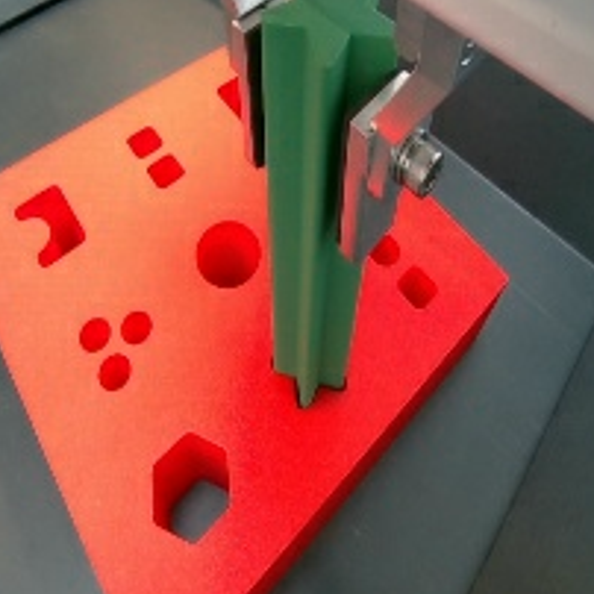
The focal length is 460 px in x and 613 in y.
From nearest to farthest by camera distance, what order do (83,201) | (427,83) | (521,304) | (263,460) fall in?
(427,83), (263,460), (83,201), (521,304)

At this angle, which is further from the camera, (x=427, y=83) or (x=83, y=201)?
(x=83, y=201)

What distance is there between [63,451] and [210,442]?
0.06m

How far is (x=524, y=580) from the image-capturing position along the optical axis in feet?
0.72

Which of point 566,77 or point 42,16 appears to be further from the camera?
point 42,16

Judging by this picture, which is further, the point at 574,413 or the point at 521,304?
the point at 521,304

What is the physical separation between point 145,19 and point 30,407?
0.31m

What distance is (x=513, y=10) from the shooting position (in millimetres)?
66

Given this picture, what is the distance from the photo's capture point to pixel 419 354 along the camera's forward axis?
23.6 centimetres

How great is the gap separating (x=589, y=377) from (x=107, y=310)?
0.924 ft

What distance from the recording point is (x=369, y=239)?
143 millimetres

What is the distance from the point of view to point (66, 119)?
359mm

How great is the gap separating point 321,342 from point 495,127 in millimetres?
226

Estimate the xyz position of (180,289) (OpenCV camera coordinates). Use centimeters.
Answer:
(-6.1, -0.3, 24.2)

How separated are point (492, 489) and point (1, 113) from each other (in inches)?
16.01

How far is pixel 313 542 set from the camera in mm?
243

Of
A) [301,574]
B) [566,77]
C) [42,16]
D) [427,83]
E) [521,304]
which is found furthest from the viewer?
[42,16]

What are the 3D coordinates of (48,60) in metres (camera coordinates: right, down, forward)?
(-0.215, -0.154, 0.387)

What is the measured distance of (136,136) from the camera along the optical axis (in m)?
0.29

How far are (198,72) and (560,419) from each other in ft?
0.95

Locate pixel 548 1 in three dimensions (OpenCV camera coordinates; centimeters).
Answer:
(3.5, -3.1, 6.2)

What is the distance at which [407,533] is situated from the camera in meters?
0.25

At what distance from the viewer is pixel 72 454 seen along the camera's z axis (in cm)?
20.3
